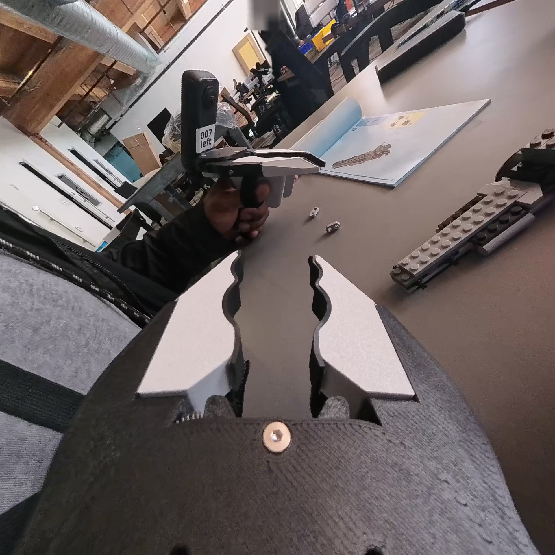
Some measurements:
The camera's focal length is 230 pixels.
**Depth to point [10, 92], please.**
3.875 m

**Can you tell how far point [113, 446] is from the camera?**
0.052 m

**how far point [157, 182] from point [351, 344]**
2.061 m

